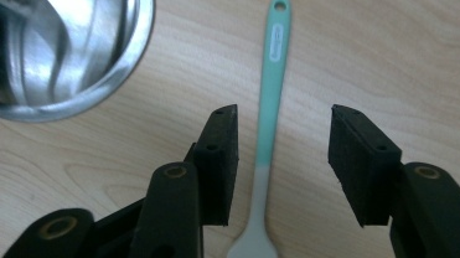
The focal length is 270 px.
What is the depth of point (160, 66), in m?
0.174
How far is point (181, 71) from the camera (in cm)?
17.4
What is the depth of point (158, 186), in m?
0.064
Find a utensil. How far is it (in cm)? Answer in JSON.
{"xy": [252, 246], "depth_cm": 16.6}
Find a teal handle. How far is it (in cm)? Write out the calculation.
Pixel: (278, 19)
Opposite edges: (262, 79), (282, 81)
Span in the image = √((282 − 262)² + (81 − 79)²) = 20 px
Physical span ≈ 1.3 cm
Distance from the camera = focal length × physical span ÷ span in the image = 270 × 1.3 ÷ 20 = 17.6 cm
